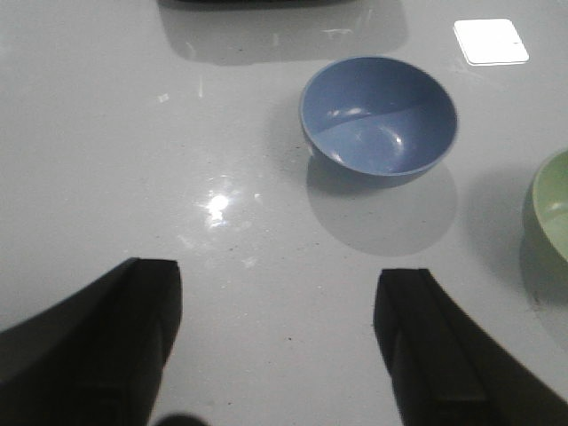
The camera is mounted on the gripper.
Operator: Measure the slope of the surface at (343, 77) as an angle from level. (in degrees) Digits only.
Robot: 70
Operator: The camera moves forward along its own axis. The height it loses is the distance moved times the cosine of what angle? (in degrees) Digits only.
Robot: 30
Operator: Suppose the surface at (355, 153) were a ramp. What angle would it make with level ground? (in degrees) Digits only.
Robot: 2
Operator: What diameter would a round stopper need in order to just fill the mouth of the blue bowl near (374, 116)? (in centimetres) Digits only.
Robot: 12.8
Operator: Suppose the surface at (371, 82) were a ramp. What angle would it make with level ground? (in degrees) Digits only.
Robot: 64
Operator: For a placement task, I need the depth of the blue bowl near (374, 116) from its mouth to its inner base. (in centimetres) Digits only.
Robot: 5.2
